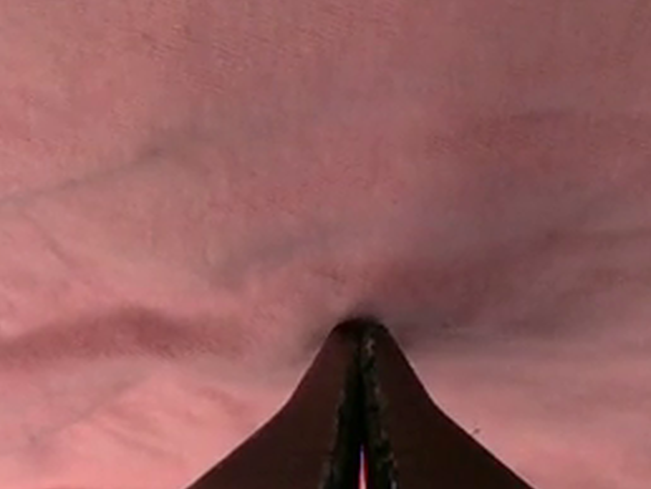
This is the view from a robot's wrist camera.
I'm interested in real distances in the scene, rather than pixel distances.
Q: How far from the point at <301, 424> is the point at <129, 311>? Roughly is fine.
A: approx. 59 millimeters
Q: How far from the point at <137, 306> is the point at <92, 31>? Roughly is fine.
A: approx. 56 millimeters
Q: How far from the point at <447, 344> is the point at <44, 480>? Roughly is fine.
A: approx. 109 millimeters
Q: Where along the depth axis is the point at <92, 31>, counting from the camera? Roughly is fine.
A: approx. 110 millimeters
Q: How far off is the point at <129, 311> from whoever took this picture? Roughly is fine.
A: approx. 157 millimeters
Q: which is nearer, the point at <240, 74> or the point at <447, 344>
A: the point at <240, 74>
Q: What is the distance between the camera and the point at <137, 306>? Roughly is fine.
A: approx. 155 millimeters
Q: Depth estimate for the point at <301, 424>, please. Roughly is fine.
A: approx. 106 millimeters
